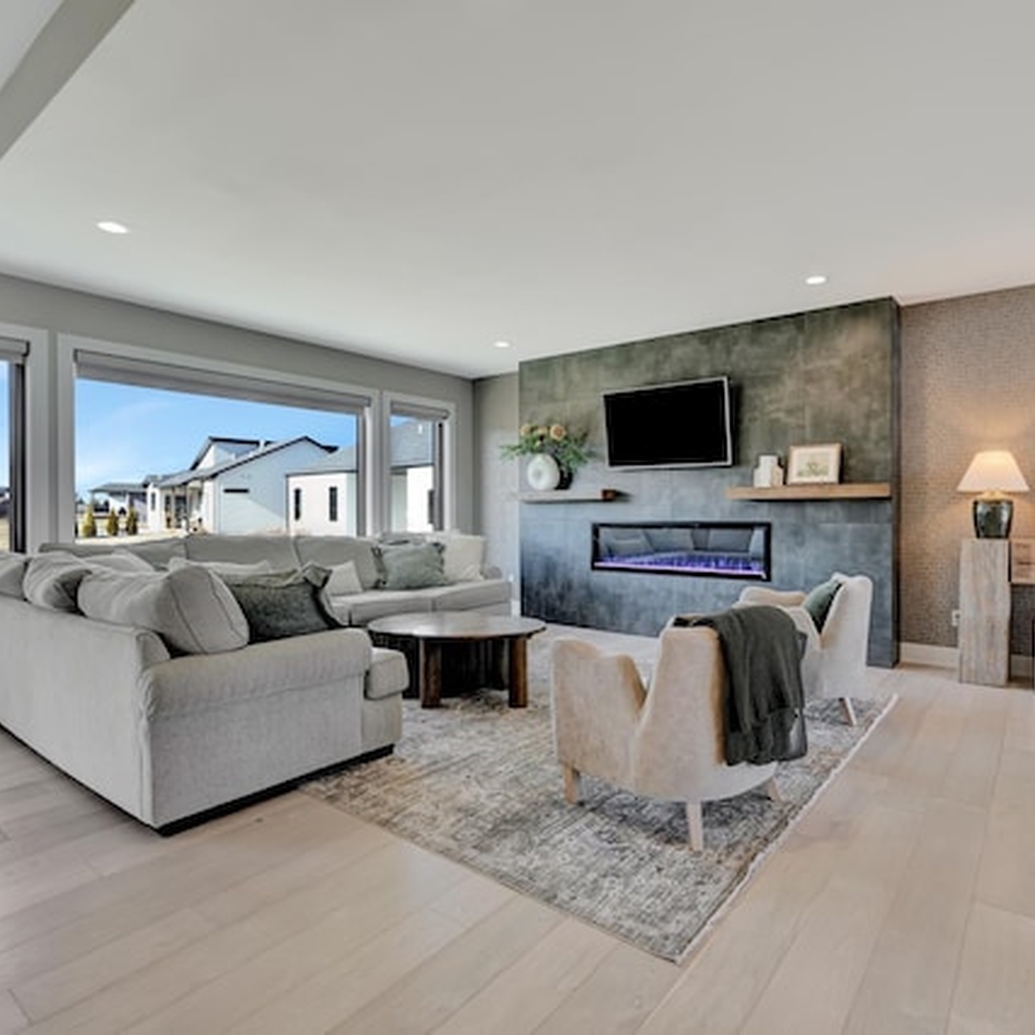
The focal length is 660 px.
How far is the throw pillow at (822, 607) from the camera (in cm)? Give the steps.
Opposite edges: (837, 578), (815, 628)
Actual span ≈ 28.8 cm
Apparent span = √((837 − 815)² + (628 − 578)²) = 55 px
Depth = focal length × actual span ÷ apparent span = 660 × 28.8 ÷ 55 = 345.6 cm
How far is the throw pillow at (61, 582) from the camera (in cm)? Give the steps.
Opposite edges: (25, 572), (78, 589)
Actual span ≈ 23.3 cm
Apparent span = √((78 − 25)² + (589 − 572)²) = 56 px
Depth = focal length × actual span ÷ apparent span = 660 × 23.3 ÷ 56 = 274.6 cm
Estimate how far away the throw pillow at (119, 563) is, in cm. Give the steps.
Opposite edges: (85, 561), (149, 562)
Actual span ≈ 35.4 cm
Apparent span = √((149 − 85)² + (562 − 561)²) = 64 px
Depth = focal length × actual span ÷ apparent span = 660 × 35.4 ÷ 64 = 365.1 cm
